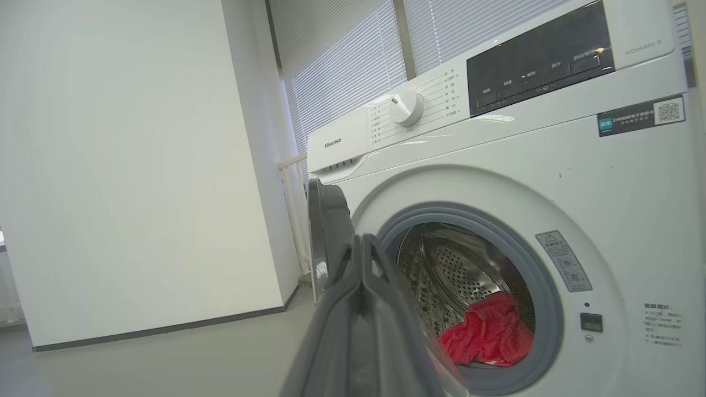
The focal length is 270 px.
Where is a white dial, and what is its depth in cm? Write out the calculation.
Location: (406, 108)
Edge pixels: (391, 99), (421, 116)
Apparent size = √((421 - 391)² + (116 - 99)²) = 34 px
True size ≈ 5.7 cm
Depth = focal length × true size / apparent size = 270 × 5.7 / 34 = 45.3 cm
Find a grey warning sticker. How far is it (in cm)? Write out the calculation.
Location: (563, 260)
Edge pixels: (547, 232), (583, 291)
Apparent size = √((583 - 547)² + (291 - 232)²) = 69 px
True size ≈ 7.9 cm
Depth = focal length × true size / apparent size = 270 × 7.9 / 69 = 30.9 cm
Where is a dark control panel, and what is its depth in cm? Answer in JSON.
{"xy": [537, 60], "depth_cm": 30.3}
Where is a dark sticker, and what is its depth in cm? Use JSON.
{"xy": [640, 116], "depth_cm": 24.3}
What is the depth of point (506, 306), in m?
0.520
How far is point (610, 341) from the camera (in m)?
0.290
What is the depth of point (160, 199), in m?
1.496
